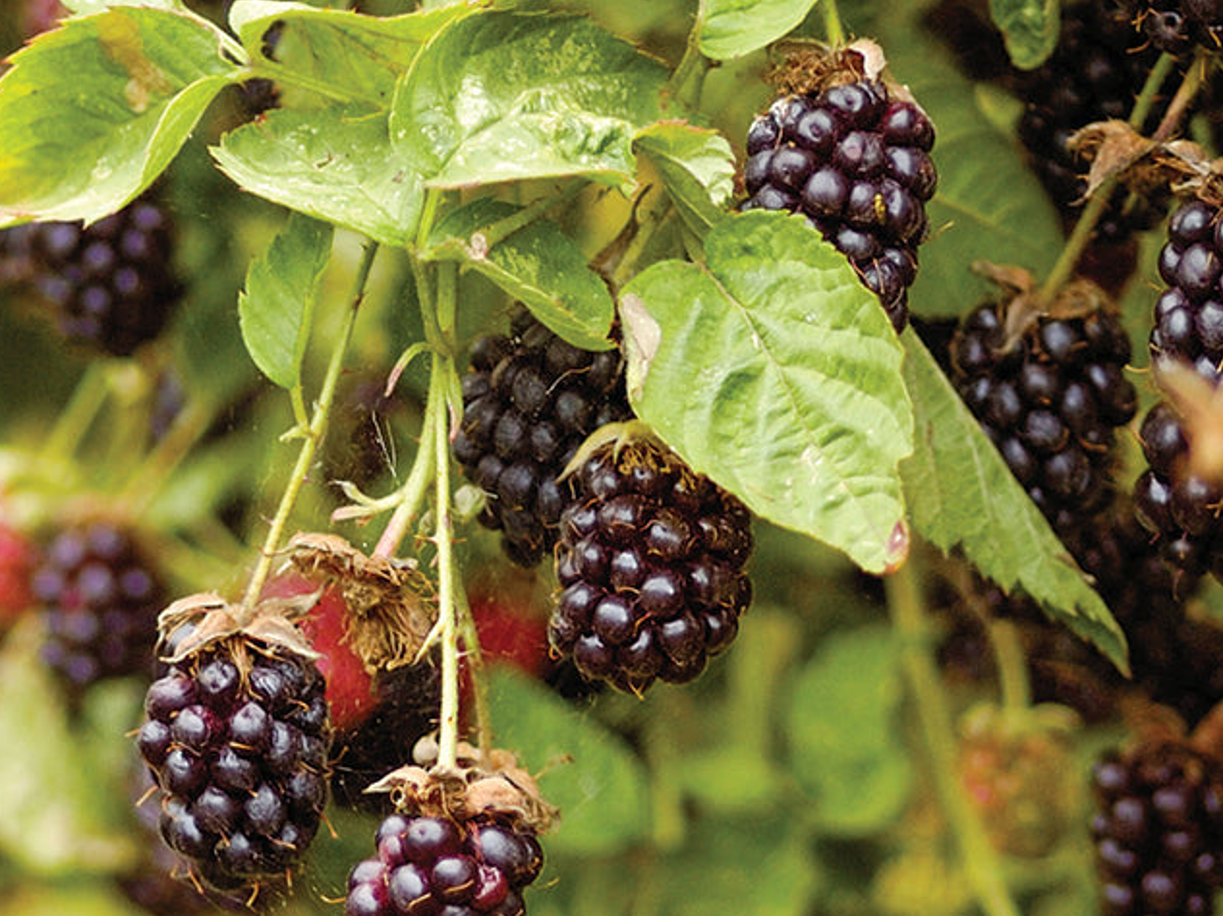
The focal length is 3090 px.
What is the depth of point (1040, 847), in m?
0.45
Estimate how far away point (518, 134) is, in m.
0.31
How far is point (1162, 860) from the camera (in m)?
0.39
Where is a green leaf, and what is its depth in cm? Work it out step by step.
Pixel: (777, 381)
Endpoints: (698, 259), (895, 559)
Size in pixels = √((895 - 698)² + (559 - 259)²) = 359 px
True size ≈ 3.5 cm
Distance = focal length × true size / size in pixels = 3090 × 3.5 / 359 = 30.1 cm
